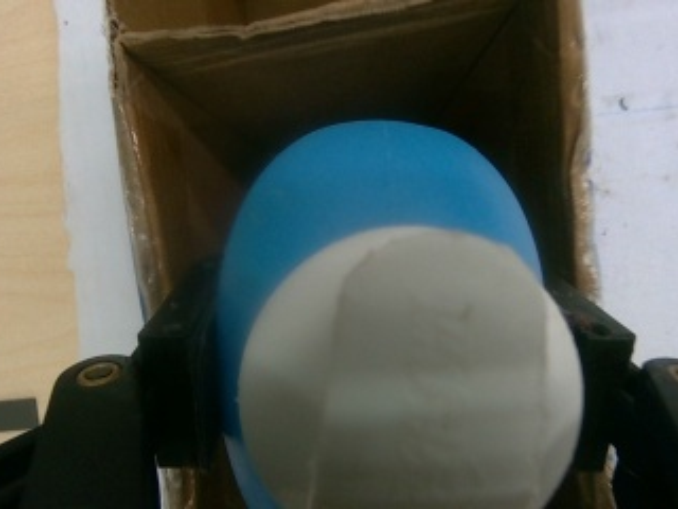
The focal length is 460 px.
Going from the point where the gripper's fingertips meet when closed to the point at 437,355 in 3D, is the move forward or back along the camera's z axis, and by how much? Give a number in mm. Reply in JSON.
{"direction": "back", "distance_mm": 58}

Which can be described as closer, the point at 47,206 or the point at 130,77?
the point at 130,77

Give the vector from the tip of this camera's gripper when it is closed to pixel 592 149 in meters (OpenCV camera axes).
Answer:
(0.135, -0.066, 0.146)

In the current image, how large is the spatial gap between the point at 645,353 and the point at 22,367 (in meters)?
0.382

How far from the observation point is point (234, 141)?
0.171 meters

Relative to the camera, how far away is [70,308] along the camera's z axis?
0.293 metres

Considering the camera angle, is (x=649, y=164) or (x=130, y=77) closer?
(x=130, y=77)

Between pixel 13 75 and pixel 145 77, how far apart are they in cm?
25.6

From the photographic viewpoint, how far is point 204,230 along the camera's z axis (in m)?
0.136

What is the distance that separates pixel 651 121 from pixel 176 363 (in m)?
0.286

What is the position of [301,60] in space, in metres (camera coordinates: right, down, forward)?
(-0.010, -0.051, 0.121)

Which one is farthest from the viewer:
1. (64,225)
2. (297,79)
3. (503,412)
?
(64,225)

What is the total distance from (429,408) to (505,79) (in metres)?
0.102

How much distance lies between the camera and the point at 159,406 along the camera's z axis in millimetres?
70

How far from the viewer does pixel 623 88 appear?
0.848ft

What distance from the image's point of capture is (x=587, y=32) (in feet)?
0.850

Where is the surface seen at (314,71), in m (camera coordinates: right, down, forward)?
(-0.007, -0.051, 0.128)

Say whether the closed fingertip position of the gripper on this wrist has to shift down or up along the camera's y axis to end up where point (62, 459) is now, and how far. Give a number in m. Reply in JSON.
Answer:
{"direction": "down", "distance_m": 0.017}

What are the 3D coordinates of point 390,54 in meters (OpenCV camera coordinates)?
(0.014, -0.055, 0.126)

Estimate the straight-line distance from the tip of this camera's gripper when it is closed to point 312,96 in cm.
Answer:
6.8

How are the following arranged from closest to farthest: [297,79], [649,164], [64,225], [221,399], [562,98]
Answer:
[221,399], [562,98], [297,79], [649,164], [64,225]

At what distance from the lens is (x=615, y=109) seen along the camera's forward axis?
259mm

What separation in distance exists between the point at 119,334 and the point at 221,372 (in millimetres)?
236

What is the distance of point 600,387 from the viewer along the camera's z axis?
0.242ft

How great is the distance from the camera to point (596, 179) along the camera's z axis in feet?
0.853

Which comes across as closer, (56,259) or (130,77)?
(130,77)

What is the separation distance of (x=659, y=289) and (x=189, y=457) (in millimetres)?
273
